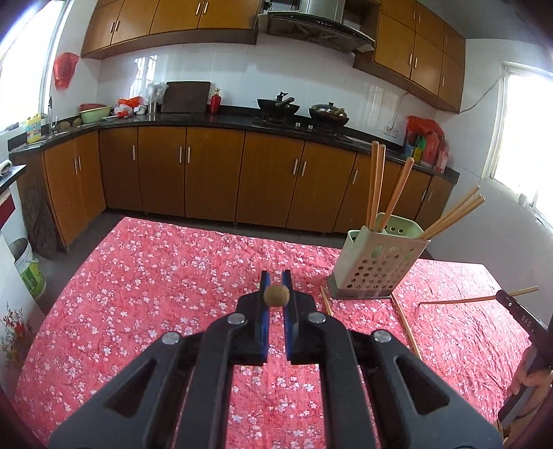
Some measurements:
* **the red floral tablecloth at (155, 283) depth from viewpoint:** 0.288 m.
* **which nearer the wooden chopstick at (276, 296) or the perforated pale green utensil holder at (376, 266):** The wooden chopstick.
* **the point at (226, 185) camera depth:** 1.395 m.
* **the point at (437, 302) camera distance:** 0.345 m.
